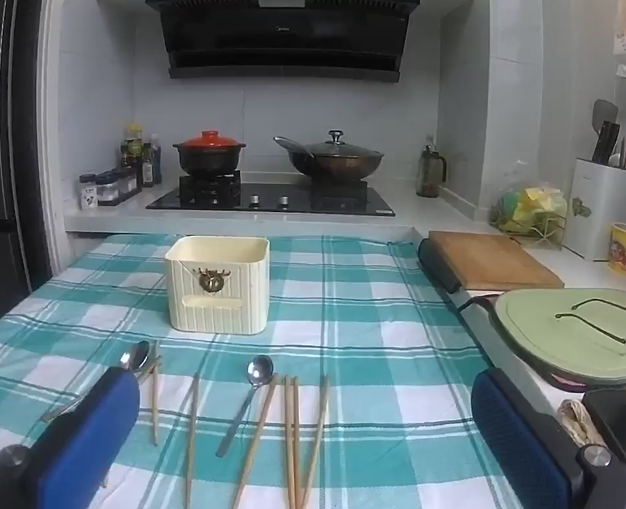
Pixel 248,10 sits 1.182m from the camera.
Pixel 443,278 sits 0.762m from the camera.
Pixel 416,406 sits 0.473m from the camera.
